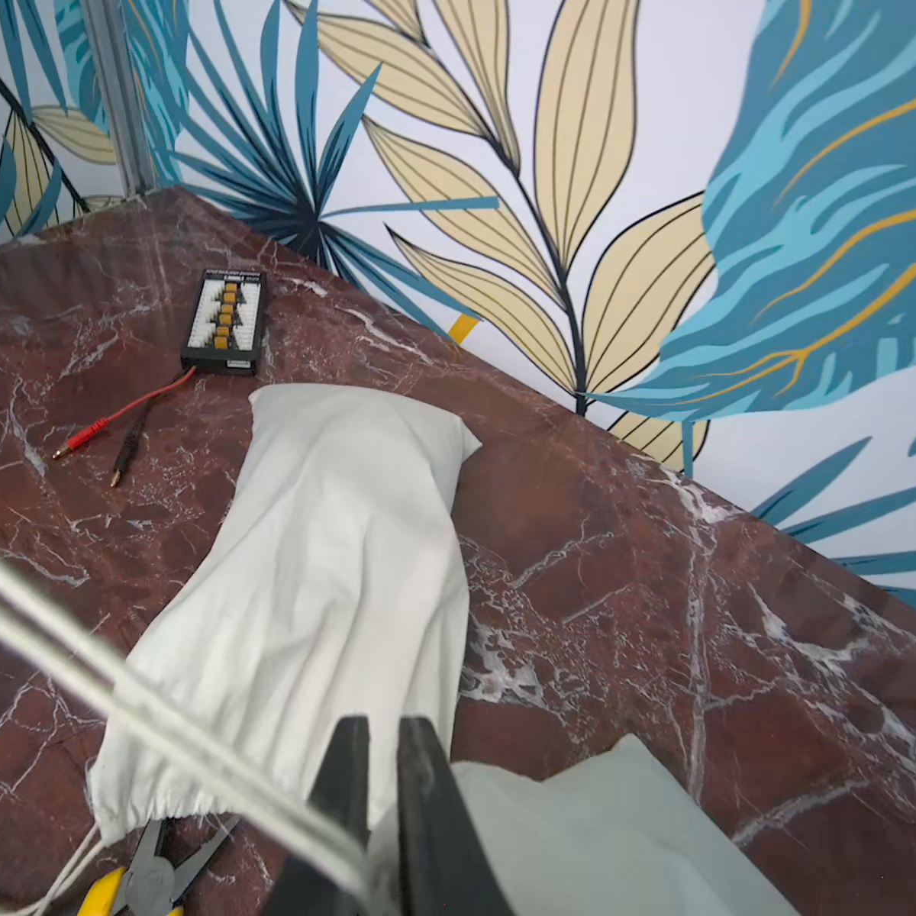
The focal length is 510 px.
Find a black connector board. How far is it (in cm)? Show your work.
Location: (224, 338)
Edges: (193, 316), (264, 327)
Span in the image = sqrt((264 - 193)^2 + (327 - 316)^2) = 72 px
Real span: about 6.9 cm
Distance from the camera = focal length * real span / span in the image = 510 * 6.9 / 72 = 48.9 cm
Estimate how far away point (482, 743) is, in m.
0.311
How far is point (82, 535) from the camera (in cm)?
36.5
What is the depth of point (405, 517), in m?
0.293
